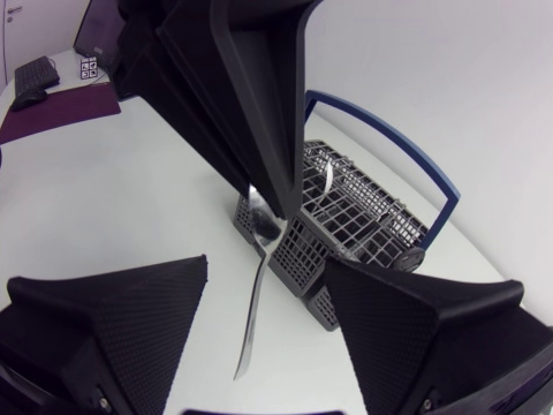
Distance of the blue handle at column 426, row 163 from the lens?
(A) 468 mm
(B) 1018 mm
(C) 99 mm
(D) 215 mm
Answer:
(D)
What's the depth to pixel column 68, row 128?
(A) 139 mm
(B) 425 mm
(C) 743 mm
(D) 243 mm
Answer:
(B)
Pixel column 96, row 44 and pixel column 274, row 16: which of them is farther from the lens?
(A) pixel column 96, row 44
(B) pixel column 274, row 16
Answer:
(A)
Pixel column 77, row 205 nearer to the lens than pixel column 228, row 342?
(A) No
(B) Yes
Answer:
(A)
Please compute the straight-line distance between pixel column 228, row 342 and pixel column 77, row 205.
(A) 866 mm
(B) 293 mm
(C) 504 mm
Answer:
(B)
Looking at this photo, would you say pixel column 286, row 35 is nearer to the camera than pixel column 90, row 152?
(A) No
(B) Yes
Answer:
(B)
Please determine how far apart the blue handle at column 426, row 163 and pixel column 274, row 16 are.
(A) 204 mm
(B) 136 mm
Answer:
(A)
